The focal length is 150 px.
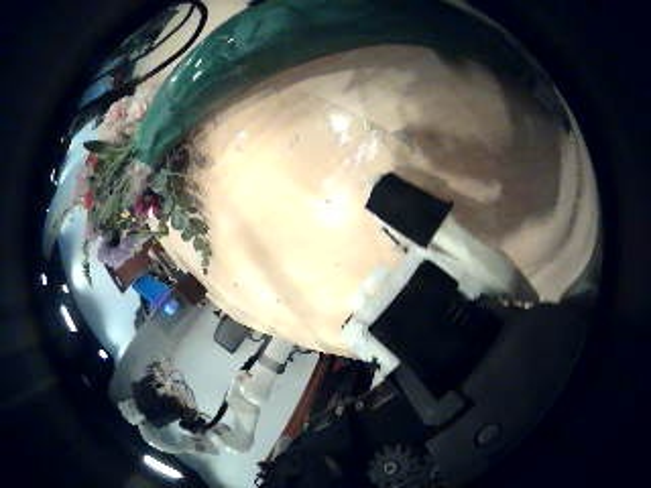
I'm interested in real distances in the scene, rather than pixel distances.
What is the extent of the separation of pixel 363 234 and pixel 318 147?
0.181ft

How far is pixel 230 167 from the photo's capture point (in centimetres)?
9.7

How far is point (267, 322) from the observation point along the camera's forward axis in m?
0.355

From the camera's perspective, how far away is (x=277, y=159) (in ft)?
0.266

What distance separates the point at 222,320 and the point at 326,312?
256.9 cm

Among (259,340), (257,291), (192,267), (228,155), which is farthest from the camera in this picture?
(259,340)

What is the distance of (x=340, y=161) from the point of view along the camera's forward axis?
70mm

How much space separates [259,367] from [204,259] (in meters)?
0.515

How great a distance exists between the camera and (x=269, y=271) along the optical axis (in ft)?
0.548

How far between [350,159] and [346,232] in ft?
0.143

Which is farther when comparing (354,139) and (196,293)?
(196,293)

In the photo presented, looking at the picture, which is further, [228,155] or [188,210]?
[188,210]

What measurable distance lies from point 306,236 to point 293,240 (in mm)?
13

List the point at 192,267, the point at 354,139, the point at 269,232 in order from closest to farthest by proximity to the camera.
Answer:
the point at 354,139, the point at 269,232, the point at 192,267

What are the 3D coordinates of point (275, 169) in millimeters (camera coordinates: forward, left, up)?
(86, 27, 43)

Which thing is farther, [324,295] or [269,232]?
[324,295]

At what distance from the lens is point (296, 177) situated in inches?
3.33

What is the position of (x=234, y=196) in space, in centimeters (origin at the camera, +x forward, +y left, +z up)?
(11.4, 7.1, 3.7)

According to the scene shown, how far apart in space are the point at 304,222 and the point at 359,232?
3.7 centimetres

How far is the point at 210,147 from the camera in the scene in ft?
0.300

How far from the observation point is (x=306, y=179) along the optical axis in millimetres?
83

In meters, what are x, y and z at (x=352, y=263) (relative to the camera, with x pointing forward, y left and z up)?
(0.109, -0.023, -0.017)

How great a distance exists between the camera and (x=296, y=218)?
0.104 m
